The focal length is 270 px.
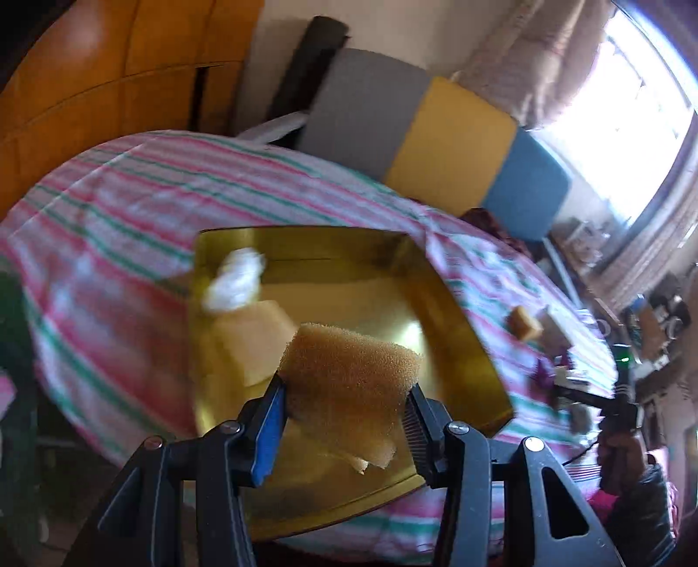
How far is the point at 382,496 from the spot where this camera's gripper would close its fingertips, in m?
0.122

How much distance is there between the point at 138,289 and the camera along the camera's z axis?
23.2 cm

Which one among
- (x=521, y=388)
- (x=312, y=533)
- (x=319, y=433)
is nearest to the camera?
(x=319, y=433)

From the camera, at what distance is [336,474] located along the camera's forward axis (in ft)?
0.637

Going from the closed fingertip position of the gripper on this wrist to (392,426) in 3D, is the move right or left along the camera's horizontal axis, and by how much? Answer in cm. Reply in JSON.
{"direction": "right", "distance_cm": 2.1}

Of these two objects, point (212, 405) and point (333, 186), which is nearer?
point (212, 405)

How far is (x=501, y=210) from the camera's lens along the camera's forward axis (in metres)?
0.916

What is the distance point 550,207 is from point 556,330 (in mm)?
807

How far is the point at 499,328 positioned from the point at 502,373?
0.291 feet

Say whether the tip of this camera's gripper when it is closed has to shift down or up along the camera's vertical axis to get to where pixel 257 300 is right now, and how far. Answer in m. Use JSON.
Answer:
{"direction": "up", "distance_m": 0.038}

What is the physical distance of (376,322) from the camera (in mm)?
308

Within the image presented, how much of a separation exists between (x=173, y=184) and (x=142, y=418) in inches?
14.66

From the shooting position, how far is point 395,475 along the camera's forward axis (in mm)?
206

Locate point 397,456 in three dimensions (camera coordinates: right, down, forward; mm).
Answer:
(51, 143, 219)

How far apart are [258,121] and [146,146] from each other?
91.1 centimetres

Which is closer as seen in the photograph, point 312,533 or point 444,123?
point 312,533

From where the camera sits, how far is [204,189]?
36.6 cm

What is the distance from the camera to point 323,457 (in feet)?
0.658

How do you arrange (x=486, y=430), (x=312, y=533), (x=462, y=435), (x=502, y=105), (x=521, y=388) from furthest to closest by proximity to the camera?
(x=502, y=105) > (x=521, y=388) > (x=486, y=430) > (x=312, y=533) > (x=462, y=435)

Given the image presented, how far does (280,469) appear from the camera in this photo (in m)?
0.183

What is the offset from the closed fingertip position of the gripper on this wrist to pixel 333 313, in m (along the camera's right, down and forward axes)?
(-0.011, -0.024, 0.166)

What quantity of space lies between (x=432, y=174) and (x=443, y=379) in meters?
0.874

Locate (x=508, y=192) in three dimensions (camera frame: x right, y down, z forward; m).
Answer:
(0.667, -0.454, 0.867)

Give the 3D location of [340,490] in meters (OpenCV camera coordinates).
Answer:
(-0.003, 0.156, 0.186)

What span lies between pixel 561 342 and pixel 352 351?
21.10 inches

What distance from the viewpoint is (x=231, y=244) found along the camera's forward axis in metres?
0.269

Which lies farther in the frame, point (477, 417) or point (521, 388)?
point (521, 388)
